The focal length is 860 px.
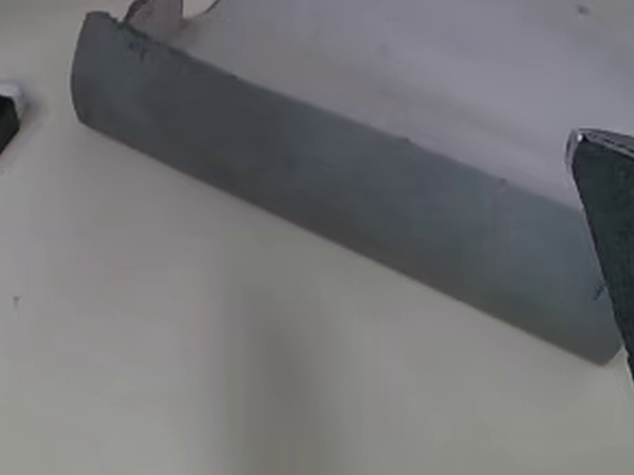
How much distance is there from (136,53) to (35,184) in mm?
47

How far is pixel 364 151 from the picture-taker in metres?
0.213

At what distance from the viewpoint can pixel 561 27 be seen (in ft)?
0.900

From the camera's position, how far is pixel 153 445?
185mm

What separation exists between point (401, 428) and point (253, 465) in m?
0.033

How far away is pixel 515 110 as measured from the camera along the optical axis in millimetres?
265

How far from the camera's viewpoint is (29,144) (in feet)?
0.784

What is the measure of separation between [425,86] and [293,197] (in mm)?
69

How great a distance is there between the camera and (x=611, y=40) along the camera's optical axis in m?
0.268

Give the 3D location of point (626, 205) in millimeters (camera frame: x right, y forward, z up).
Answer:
(31, 94, 4)

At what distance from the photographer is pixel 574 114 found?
265mm

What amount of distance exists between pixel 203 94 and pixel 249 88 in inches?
0.53

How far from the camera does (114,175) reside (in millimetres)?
235

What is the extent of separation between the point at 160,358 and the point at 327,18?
0.463 feet

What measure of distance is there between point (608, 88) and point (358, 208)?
10.1 cm

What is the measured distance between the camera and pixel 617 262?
0.317 ft

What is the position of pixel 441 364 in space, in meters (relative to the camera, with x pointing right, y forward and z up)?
(0.027, 0.207, -0.028)

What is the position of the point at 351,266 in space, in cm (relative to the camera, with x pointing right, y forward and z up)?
(0.8, 22.3, -0.7)

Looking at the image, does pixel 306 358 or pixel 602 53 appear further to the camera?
pixel 602 53
